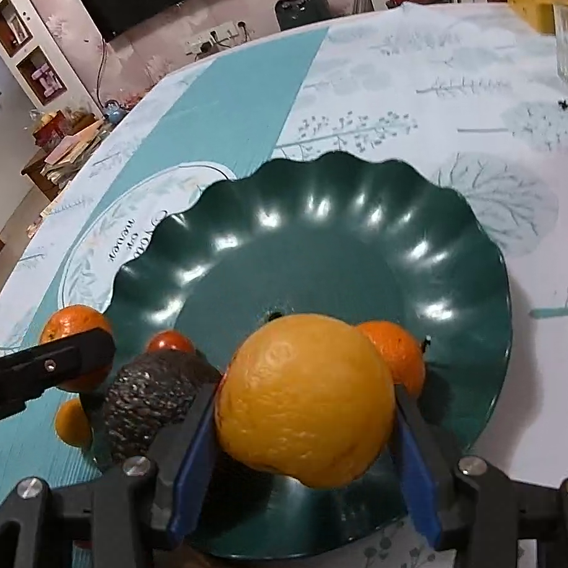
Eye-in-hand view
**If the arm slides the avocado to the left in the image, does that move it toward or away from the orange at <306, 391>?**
away from

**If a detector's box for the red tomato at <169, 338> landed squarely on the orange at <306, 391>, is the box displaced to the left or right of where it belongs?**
right

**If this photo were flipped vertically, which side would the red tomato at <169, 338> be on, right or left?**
left

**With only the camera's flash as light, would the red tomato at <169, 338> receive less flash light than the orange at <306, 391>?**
yes

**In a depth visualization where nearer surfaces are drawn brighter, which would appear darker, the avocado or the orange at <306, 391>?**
the avocado

